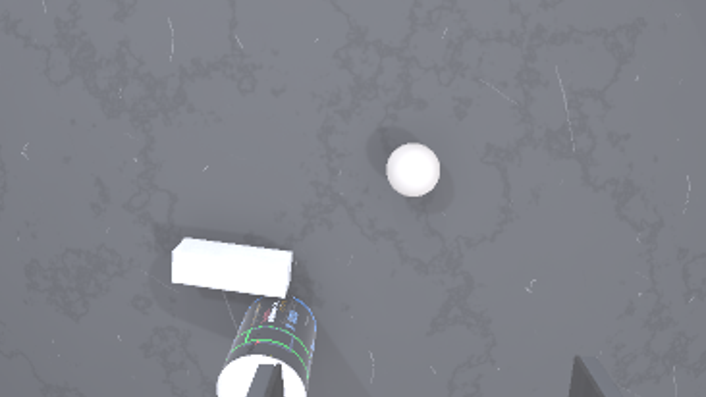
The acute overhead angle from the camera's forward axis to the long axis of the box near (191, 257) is 85 deg.
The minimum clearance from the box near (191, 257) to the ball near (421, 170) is 105 mm.
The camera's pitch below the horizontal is 77 deg.
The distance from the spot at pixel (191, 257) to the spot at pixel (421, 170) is 198 mm.
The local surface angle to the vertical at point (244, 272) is 89 deg.
